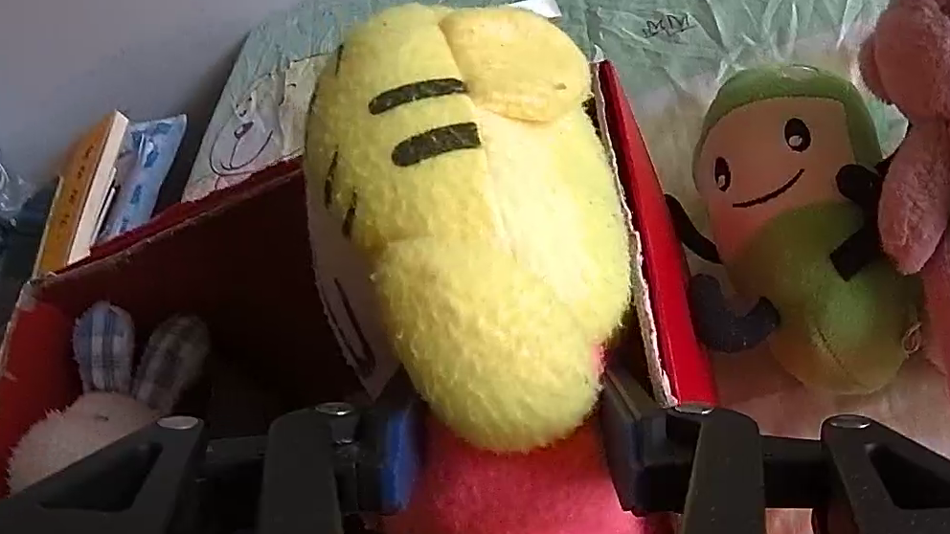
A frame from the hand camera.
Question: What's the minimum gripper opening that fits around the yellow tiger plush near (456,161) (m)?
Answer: 0.052 m

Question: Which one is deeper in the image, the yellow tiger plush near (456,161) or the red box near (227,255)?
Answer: The red box

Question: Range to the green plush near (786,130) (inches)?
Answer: 9.6 in

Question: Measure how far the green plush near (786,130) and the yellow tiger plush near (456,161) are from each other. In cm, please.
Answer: 16.0 cm

